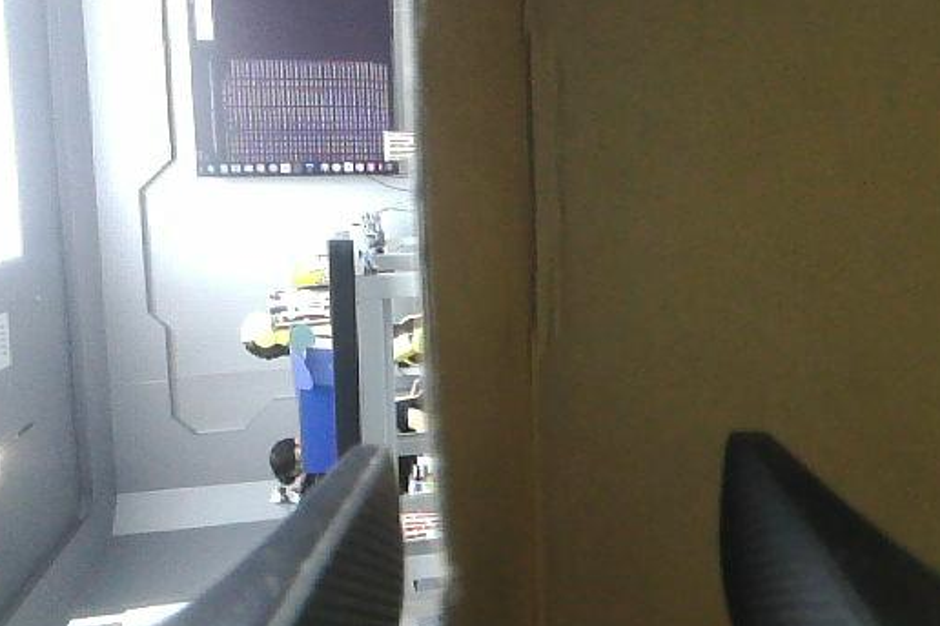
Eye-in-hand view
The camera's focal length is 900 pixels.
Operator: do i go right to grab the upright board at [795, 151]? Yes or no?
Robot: Yes
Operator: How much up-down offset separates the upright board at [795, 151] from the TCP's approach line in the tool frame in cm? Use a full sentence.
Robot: In tool coordinates, the vertical delta from the gripper's pointing axis to the upright board at [795, 151] is 4 centimeters up.
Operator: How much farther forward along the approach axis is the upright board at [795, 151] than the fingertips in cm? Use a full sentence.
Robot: The approach depth from the fingertips to the upright board at [795, 151] is about 5 centimeters.
